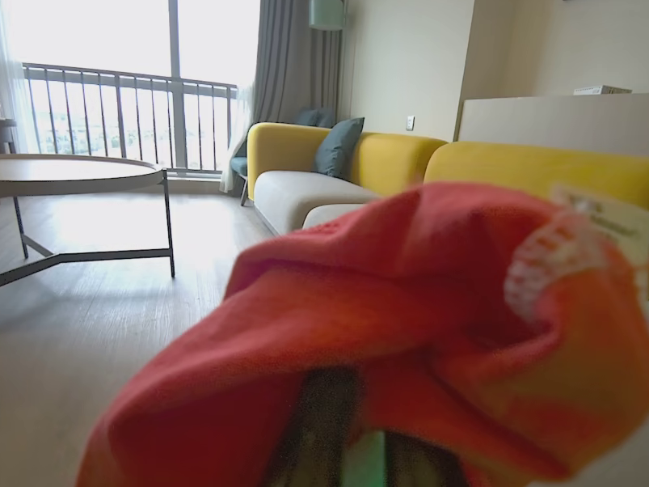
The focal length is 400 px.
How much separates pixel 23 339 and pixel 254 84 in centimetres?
266.4

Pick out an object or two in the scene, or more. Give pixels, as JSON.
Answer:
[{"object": "red garment", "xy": [411, 308]}, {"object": "small pale tag", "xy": [605, 222]}]

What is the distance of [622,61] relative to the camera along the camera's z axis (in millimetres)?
1429

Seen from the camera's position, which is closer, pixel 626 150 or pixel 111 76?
pixel 626 150

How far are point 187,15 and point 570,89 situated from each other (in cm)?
292.5

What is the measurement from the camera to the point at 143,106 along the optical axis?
3.362 metres

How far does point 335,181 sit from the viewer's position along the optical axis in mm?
2194

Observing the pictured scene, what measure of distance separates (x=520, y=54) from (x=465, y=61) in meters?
0.278

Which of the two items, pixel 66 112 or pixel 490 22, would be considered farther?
pixel 66 112

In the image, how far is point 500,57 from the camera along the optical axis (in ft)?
6.513

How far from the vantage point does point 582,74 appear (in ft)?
5.258

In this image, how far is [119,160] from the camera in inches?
68.09

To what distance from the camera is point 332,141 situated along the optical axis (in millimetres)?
2607

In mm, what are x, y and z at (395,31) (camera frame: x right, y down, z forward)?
(466, -1384, 2573)

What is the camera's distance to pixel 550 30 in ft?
5.716

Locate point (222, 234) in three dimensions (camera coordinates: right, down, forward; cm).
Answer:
(-57.5, -5.2, 234.2)

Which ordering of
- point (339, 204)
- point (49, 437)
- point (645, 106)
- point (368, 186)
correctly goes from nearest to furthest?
1. point (49, 437)
2. point (645, 106)
3. point (339, 204)
4. point (368, 186)

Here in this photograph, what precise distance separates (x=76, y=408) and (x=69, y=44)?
10.239 ft
